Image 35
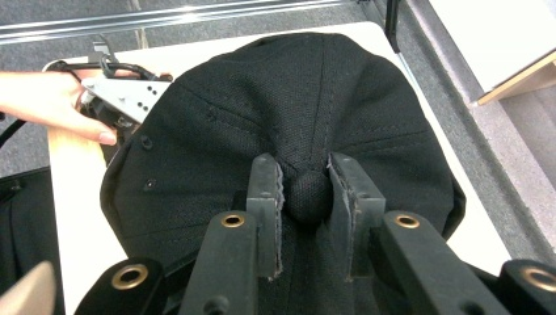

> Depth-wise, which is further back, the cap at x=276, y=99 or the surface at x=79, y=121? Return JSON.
{"value": "surface at x=79, y=121"}
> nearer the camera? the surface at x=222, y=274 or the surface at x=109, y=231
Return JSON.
{"value": "surface at x=222, y=274"}
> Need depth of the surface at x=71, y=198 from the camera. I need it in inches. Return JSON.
{"value_in": 14.3}
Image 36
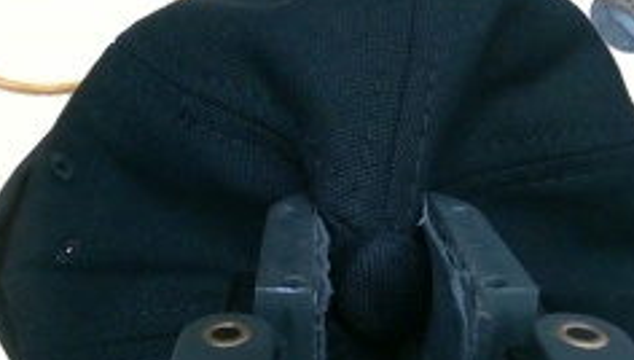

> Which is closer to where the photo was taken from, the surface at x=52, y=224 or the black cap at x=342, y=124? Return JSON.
{"value": "black cap at x=342, y=124"}
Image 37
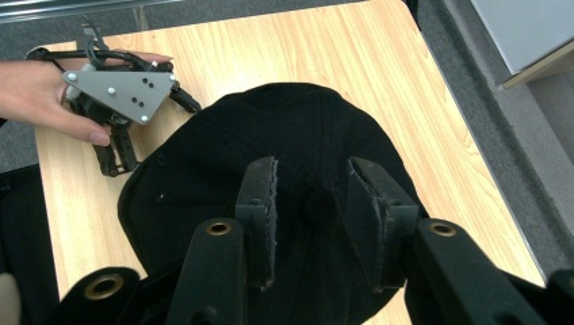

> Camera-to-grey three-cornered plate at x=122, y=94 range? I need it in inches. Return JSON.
{"value_in": 10.0}
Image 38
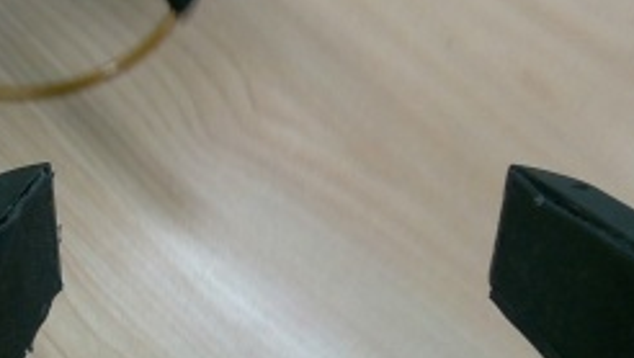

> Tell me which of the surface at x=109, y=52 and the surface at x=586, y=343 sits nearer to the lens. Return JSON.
{"value": "surface at x=586, y=343"}
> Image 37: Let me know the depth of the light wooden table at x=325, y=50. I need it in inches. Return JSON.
{"value_in": 18.1}
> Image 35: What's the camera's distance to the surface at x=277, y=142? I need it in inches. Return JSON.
{"value_in": 4.0}
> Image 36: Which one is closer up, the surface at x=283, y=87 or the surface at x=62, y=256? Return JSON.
{"value": "surface at x=283, y=87"}
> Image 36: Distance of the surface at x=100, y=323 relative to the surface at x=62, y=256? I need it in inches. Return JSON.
{"value_in": 0.8}
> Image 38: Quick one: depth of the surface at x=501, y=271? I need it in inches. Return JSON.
{"value_in": 3.9}
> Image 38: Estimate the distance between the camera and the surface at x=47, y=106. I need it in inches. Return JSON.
{"value_in": 8.9}
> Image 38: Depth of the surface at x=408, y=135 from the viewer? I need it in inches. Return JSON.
{"value_in": 10.0}
